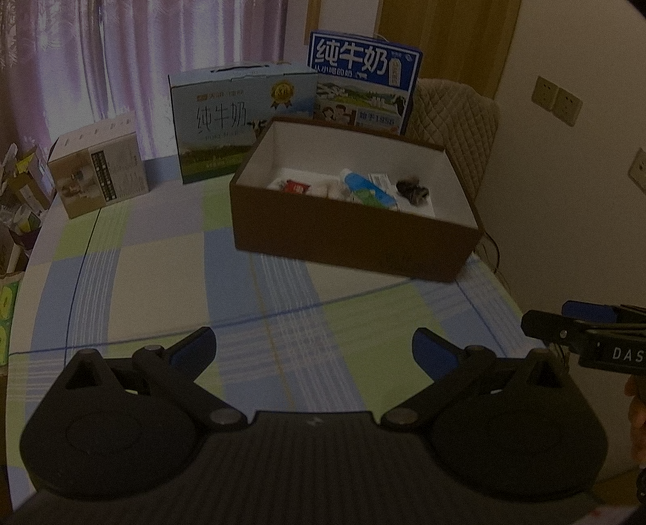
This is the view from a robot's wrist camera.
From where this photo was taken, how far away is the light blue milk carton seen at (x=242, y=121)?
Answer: 50.2 cm
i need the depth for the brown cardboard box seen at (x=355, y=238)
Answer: 39.5 cm
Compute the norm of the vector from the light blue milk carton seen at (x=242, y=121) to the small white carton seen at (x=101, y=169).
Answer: 27.6 cm
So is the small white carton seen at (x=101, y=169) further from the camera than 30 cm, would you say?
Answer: Yes
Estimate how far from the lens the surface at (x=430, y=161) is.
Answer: 54.2 cm
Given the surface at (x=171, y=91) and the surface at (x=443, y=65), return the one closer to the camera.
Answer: The surface at (x=171, y=91)
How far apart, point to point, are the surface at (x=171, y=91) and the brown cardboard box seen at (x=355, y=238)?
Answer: 37.6 cm
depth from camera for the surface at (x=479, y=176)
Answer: 92.3 cm
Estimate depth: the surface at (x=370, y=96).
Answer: 55.3 cm
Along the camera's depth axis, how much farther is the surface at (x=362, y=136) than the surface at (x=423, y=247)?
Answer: 13.9 cm
